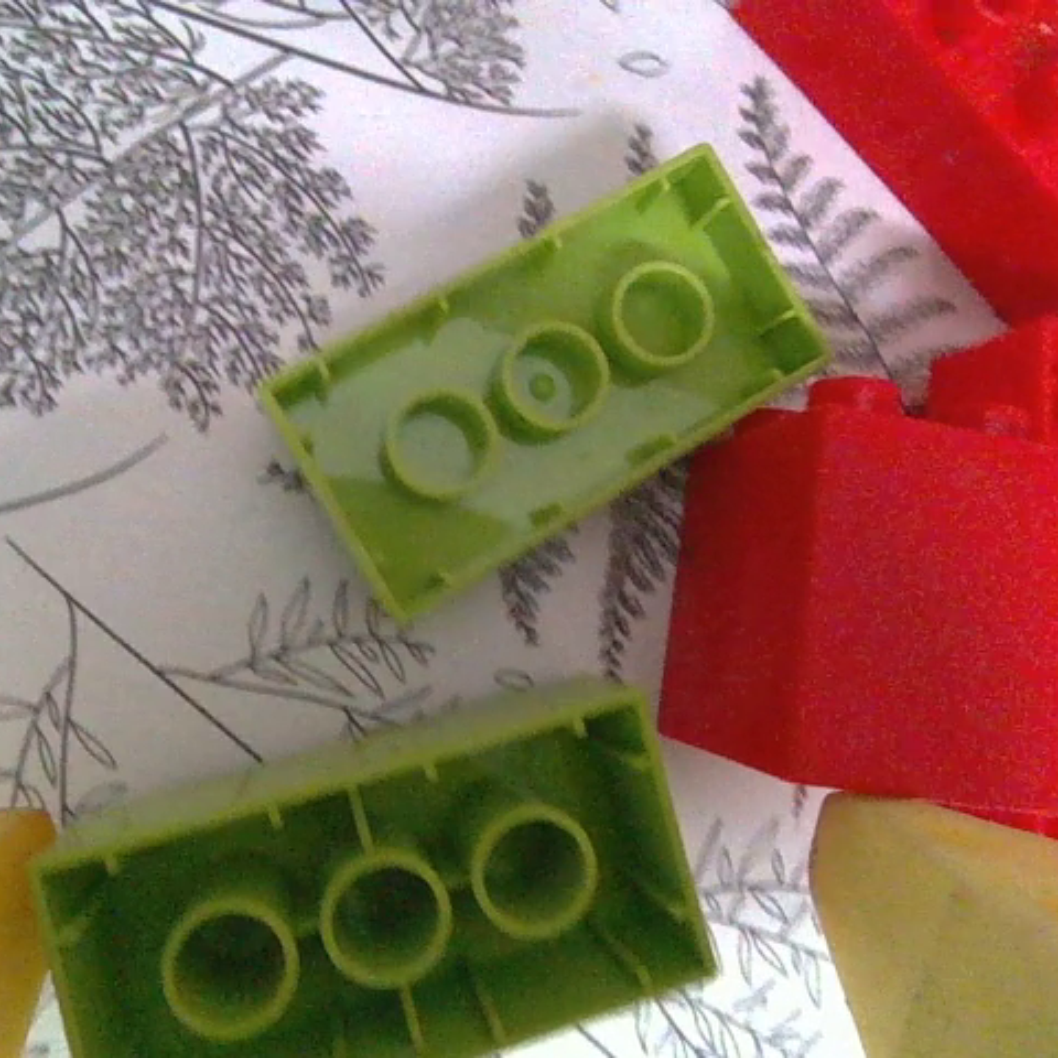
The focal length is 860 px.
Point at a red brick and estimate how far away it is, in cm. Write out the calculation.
Position in the image: (867, 596)
Opposite edges: (853, 791), (922, 420)
Size in the image = √((922 − 853)² + (791 − 420)²) = 377 px
Actual size ≈ 3.8 cm
Depth = focal length × actual size ÷ size in the image = 860 × 3.8 ÷ 377 = 8.7 cm
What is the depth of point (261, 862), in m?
0.095
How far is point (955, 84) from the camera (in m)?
0.107
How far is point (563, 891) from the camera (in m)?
0.090
